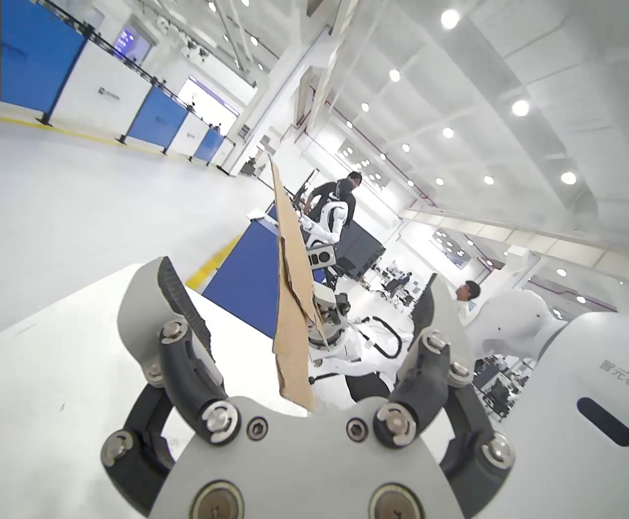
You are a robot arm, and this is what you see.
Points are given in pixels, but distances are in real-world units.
- est. distance the spot at [246, 283] to the spot at [523, 314]: 1.5 meters
- distant one of the spot at [329, 206], the spot at [180, 446]: the spot at [329, 206]
- distance camera to the spot at [421, 212]: 7.1 meters
